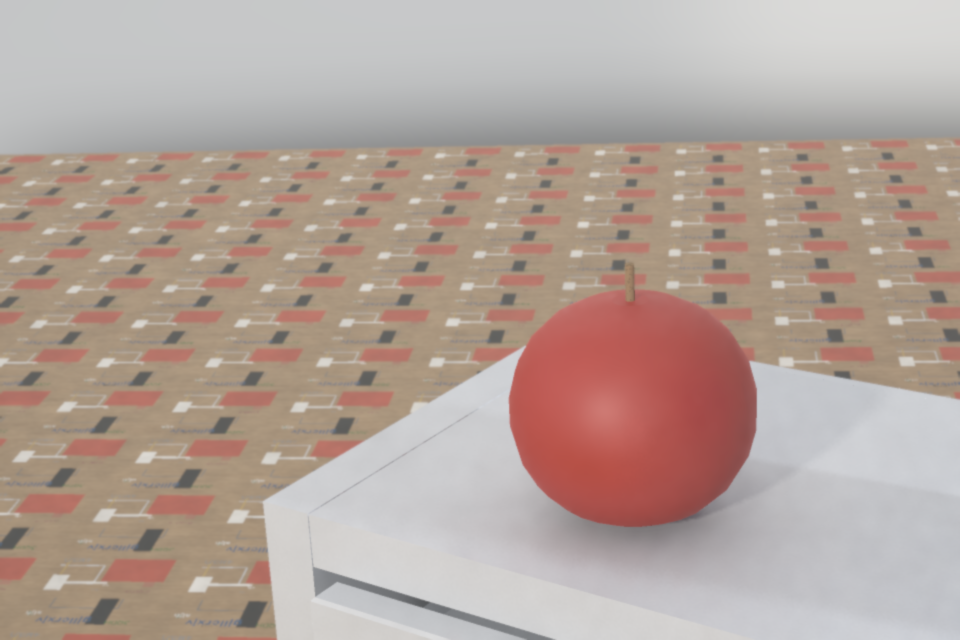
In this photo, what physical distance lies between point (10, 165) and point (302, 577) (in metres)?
4.852

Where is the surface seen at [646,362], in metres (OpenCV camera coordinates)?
(0.043, 0.011, 0.447)

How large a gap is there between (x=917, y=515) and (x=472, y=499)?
0.406 feet

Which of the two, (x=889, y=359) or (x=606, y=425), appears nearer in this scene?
(x=606, y=425)

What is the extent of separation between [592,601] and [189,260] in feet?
12.522

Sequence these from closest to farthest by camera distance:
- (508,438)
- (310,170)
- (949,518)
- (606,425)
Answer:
(606,425) < (949,518) < (508,438) < (310,170)

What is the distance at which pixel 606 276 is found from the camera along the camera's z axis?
391.9cm

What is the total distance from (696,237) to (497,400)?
3630mm

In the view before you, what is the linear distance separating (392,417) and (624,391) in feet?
9.163

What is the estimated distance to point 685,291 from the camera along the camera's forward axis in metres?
3.798

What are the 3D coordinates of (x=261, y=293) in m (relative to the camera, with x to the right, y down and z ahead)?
(-0.492, -0.060, 3.930)

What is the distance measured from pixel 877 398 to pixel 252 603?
2130 mm

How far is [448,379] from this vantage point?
3388 mm

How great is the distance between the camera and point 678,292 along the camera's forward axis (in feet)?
12.447

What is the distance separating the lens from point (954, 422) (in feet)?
1.748

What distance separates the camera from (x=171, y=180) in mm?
4888

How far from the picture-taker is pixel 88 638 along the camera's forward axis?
2.521m

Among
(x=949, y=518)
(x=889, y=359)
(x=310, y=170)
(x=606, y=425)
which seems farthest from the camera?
(x=310, y=170)

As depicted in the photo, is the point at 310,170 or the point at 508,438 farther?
the point at 310,170

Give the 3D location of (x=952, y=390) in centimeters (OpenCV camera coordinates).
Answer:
(87.0, 13.0, 321.2)

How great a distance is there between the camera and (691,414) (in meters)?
0.446

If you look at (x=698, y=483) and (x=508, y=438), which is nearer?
(x=698, y=483)

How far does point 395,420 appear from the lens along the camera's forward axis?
10.538 feet
